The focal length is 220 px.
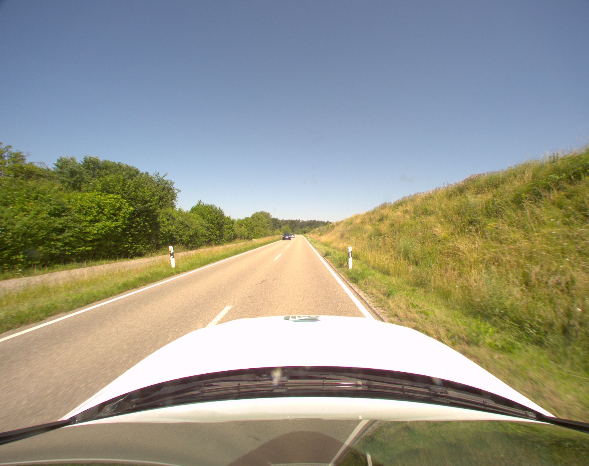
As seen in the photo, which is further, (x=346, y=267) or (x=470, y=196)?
(x=470, y=196)

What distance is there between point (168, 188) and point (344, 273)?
35306 mm

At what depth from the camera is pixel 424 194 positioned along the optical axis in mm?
20065

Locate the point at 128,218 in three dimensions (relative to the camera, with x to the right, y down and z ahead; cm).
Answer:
(-1213, -93, 1567)

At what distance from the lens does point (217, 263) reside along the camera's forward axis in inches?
435

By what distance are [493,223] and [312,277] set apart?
6555 millimetres

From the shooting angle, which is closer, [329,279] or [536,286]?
[536,286]

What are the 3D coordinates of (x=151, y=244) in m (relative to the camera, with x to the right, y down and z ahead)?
(-12.60, 1.10, 18.85)

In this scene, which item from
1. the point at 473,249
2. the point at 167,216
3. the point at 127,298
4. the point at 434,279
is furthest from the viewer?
the point at 167,216

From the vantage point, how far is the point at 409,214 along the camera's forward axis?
1590 centimetres

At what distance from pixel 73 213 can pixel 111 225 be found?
2073 mm

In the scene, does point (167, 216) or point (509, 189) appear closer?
point (509, 189)

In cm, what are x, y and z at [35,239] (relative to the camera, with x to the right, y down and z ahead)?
(-1262, 36, 1056)

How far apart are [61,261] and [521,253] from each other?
66.6 ft

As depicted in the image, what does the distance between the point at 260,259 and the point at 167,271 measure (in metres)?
5.22

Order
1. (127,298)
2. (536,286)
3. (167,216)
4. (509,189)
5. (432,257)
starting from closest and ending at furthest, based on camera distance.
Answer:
1. (536,286)
2. (127,298)
3. (432,257)
4. (509,189)
5. (167,216)

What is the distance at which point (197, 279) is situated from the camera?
23.8 ft

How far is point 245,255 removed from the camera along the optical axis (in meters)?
15.2

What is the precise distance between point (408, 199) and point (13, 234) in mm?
26851

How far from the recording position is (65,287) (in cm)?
667

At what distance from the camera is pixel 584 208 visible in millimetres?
6101

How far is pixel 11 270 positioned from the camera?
9981 millimetres

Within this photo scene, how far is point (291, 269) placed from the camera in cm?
909
